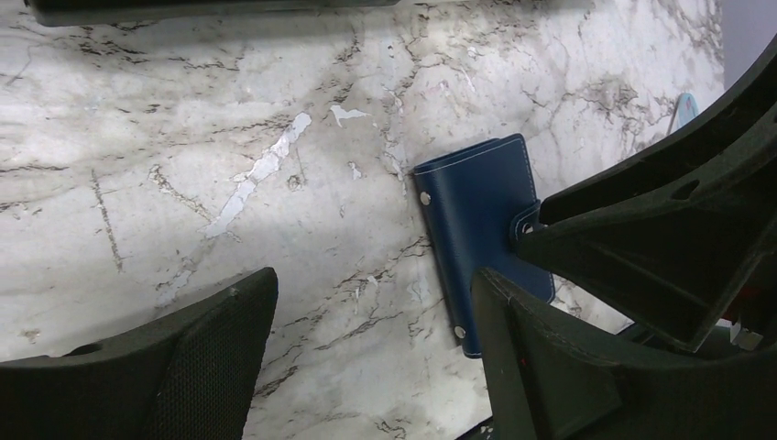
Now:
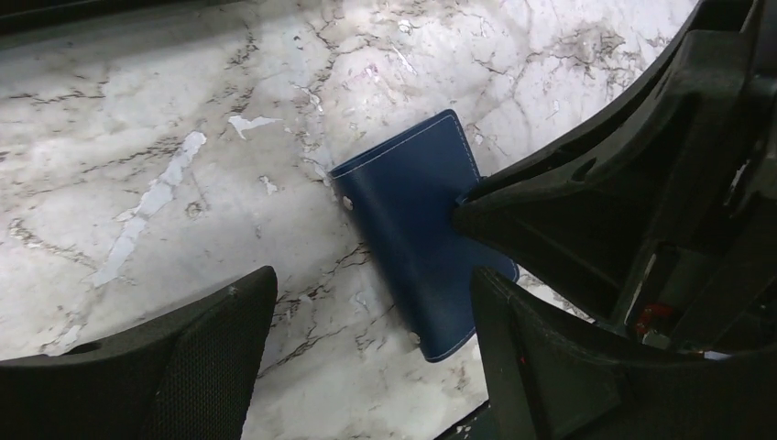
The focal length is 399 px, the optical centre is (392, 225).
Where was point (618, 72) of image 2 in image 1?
[632, 122]
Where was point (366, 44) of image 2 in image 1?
[442, 62]
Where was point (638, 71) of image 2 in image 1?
[647, 124]
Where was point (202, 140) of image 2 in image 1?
[308, 122]
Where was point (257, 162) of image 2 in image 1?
[348, 149]
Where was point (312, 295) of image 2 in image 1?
[378, 278]
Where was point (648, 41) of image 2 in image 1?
[655, 99]
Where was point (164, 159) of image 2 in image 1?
[277, 132]
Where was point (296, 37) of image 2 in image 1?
[389, 46]
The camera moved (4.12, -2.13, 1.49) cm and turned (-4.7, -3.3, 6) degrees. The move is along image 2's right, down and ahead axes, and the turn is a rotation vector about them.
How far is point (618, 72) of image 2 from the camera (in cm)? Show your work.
Match in image 1: (632, 122)
Lens distortion: small
Corrected for the turn = (632, 122) rotated by (4.7, 3.3, -6) degrees = (657, 54)
Parallax in x = 657 - 618 = 39 px
Pixels from centre = 657 - 392 = 265 px
Depth = (focal length * move right - pixels from centre * move ahead) / parallax = (399 * 4.12 - 265 * 1.49) / 39 = (1643.88 - 394.85) / 39 = 1249.03 / 39 = 32.0 cm
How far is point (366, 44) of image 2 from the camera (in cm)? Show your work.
Match in image 1: (442, 62)
Lens distortion: small
Corrected for the turn = (442, 62) rotated by (4.7, 3.3, -6) degrees = (448, 15)
Parallax in x = 448 - 366 = 82 px
Pixels from centre = 448 - 392 = 56 px
Depth = (focal length * move right - pixels from centre * move ahead) / parallax = (399 * 4.12 - 56 * 1.49) / 82 = (1643.88 - 83.44) / 82 = 1560.44 / 82 = 19.0 cm
